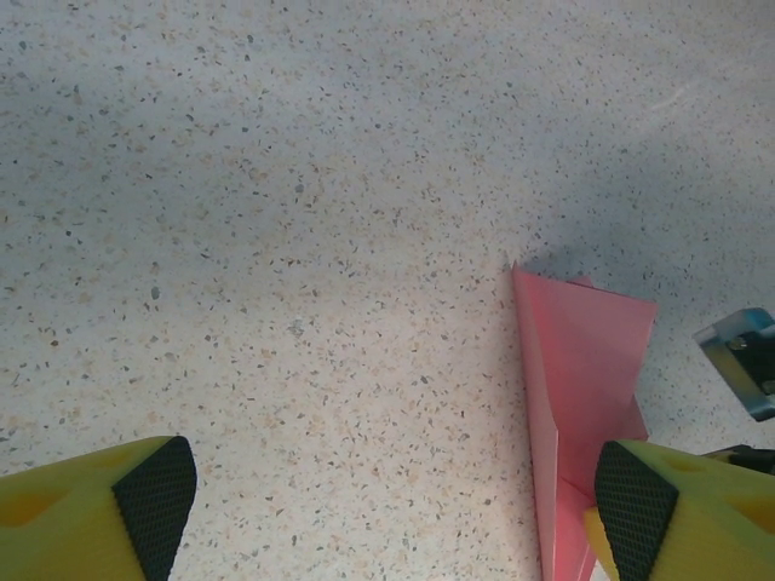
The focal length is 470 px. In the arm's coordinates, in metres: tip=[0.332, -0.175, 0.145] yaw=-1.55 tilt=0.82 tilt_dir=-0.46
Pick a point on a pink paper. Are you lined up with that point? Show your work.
Pink paper: at (585, 333)
Going straight down, the gripper lands at: (263, 428)
Error right in the image ≈ 0.160 m
Error up in the image ≈ 0.048 m
Image right, in the arm's axes = (cos(yaw), sin(yaw)) = (cos(-1.55), sin(-1.55)) = (0.021, -1.000)
Image up, in the arm's axes = (-sin(yaw), cos(yaw)) = (1.000, 0.021)
Move = error right × image right + error up × image up = 0.160 × (0.021, -1.000) + 0.048 × (1.000, 0.021) = (0.051, -0.159) m
New position = tip + move = (0.332, -0.175) + (0.051, -0.159) = (0.383, -0.334) m
Distance to move = √(0.051² + (-0.159)²) = 0.167 m
Lined up (within 0.02 m)? 0.167 ≥ 0.02, so no
